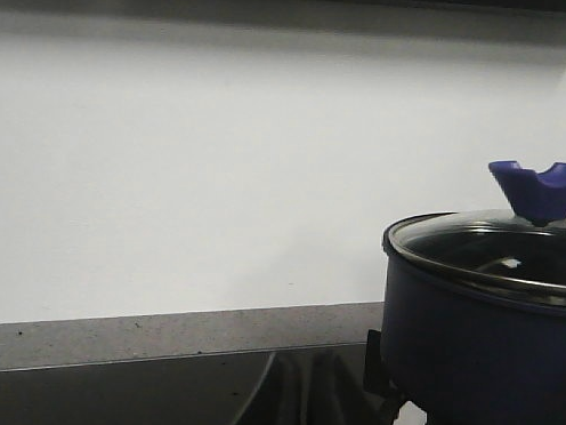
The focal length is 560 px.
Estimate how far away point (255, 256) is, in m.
0.57
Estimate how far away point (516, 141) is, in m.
0.60
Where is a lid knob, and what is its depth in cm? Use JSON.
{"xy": [543, 198], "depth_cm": 29.7}
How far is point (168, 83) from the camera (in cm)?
50.2
